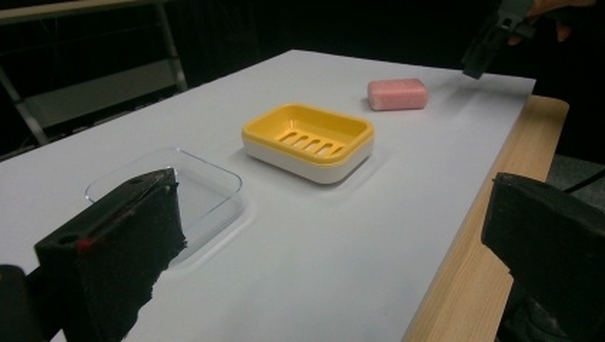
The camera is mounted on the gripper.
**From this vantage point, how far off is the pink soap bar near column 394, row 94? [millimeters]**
424 mm

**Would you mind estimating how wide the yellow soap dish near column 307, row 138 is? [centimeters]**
13.8 cm

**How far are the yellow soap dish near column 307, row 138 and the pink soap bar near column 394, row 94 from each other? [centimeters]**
15.0 cm

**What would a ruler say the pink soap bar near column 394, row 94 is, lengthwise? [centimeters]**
7.8 cm

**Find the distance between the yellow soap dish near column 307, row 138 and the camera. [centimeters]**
36.6 cm

